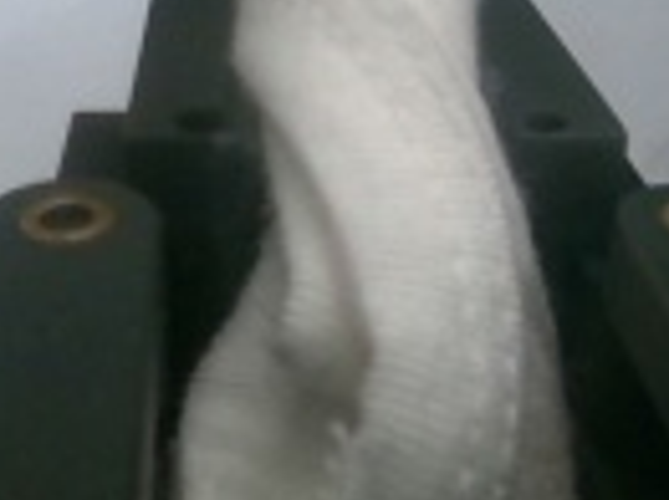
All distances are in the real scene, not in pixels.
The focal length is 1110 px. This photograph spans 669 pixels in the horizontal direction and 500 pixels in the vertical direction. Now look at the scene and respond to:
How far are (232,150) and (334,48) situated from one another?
1.3 cm

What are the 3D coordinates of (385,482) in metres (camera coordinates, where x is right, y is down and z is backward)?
(0.003, 0.014, -0.070)

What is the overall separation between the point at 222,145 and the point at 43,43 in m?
0.331

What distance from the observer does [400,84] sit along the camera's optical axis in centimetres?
7.9

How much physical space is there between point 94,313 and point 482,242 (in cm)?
2.6

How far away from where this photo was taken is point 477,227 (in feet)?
0.249

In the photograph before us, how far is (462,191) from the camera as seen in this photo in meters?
0.077

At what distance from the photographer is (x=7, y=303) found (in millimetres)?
70

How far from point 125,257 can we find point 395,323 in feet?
0.062

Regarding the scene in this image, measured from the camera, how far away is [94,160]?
93mm

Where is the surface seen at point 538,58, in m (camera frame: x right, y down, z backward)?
(0.019, -0.018, -0.104)

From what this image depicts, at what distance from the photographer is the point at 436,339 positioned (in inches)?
2.83

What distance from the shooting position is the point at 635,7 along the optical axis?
0.519m

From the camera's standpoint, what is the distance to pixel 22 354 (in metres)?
0.066

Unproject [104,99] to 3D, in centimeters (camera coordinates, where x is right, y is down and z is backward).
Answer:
(-8.1, -5.3, -38.4)

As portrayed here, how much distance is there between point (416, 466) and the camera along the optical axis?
0.070 m
